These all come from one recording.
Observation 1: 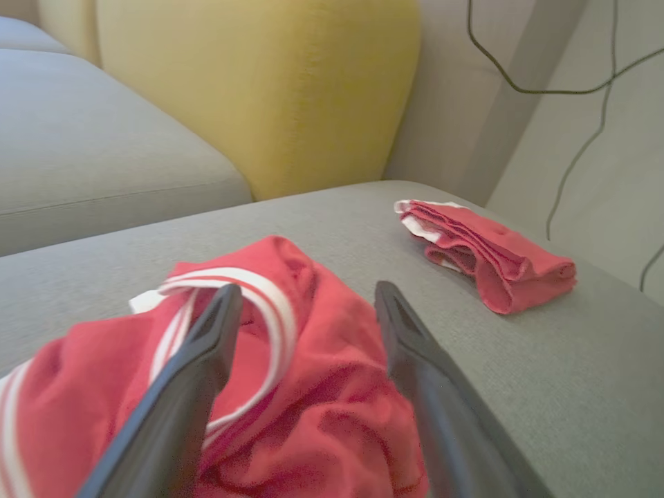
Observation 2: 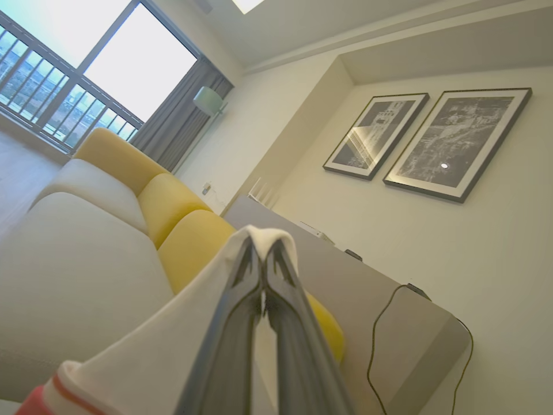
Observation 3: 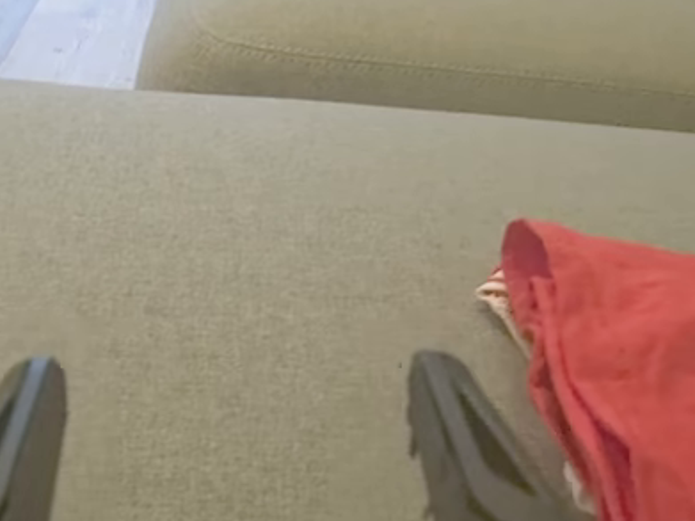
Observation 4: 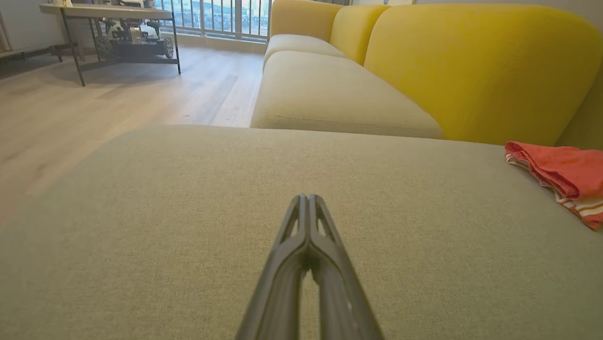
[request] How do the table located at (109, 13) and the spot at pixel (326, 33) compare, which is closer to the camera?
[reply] The table located at (109, 13).
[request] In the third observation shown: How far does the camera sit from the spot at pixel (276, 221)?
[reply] Around 34.4 cm.
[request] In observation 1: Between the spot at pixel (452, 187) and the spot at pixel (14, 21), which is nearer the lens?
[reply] The spot at pixel (452, 187).
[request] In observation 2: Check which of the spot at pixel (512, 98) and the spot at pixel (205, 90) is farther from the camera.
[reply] The spot at pixel (205, 90).
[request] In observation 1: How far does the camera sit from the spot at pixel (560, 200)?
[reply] Around 76.1 cm.
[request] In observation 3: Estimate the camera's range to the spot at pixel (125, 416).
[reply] Around 24.4 cm.
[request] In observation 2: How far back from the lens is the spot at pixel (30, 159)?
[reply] Around 247.7 cm.
